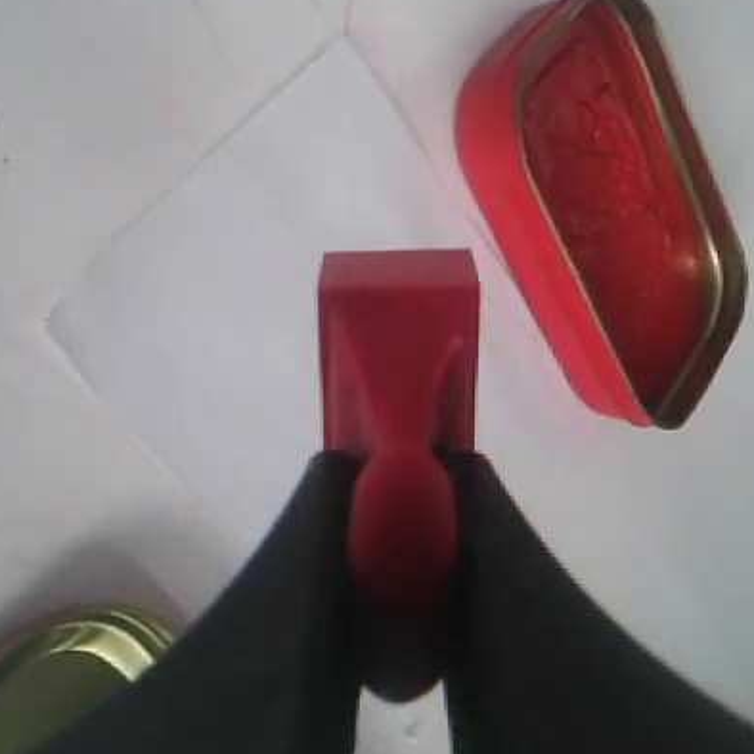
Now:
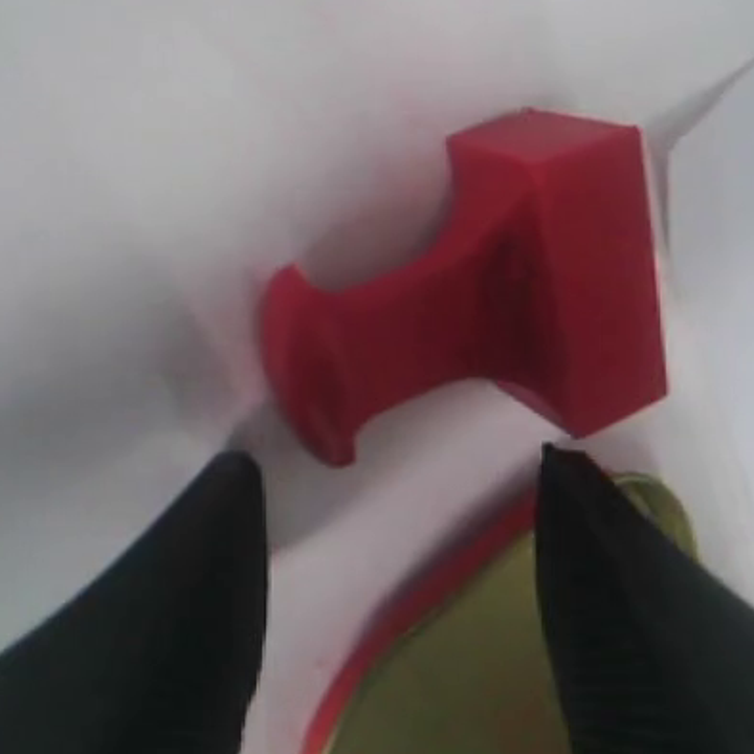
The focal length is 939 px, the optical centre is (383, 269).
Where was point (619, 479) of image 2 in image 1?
[85, 614]
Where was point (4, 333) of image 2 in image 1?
out of view
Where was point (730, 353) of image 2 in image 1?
[206, 462]
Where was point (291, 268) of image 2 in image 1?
out of view
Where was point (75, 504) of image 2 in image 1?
out of view
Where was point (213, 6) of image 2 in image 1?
out of view
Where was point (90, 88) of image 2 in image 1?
out of view
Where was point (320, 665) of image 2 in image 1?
out of view
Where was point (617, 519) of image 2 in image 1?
on the gripper
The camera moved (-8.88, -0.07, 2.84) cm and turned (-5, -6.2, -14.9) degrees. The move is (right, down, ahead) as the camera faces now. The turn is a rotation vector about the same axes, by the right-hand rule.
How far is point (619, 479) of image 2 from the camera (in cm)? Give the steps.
Match in image 1: (85, 614)
Lens distortion: small
Corrected for the turn = (85, 614) rotated by (5, 6.2, 14.9) degrees = (135, 446)
Shift in x = 135 − 619 = -484 px
Pixels from centre = 135 − 383 = -248 px
Depth = (focal length × move right − pixels from centre × move ahead) / shift = (939 × (-8.88) − (-248) × 2.84) / (-484) = (-8338.32 − (-704.32)) / (-484) = -7634 / (-484) = 15.8 cm
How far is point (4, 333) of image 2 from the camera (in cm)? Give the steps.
Match in image 1: out of view, so can't triangulate
Depth by eye ≈ 10.7 cm
